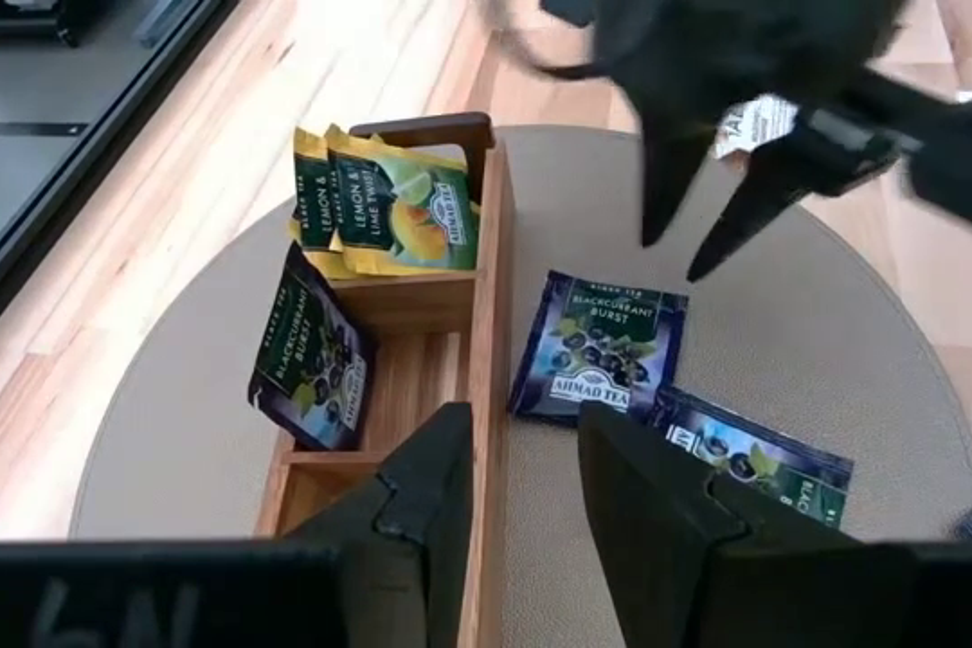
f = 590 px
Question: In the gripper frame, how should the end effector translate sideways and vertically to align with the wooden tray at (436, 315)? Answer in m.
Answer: left 0.028 m and down 0.029 m

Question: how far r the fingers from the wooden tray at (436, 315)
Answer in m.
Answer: approximately 0.158 m

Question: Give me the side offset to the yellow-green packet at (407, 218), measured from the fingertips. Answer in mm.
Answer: left 40 mm

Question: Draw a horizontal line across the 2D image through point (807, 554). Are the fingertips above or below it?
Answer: above

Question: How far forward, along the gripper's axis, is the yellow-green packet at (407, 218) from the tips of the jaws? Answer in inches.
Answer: approximately 6.3 in

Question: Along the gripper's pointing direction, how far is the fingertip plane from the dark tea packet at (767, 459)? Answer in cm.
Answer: approximately 9.6 cm

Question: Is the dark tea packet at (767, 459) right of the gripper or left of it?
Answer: right

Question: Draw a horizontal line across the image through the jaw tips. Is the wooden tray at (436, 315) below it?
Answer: no

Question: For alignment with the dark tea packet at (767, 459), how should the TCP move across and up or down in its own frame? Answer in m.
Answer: right 0.102 m and down 0.068 m

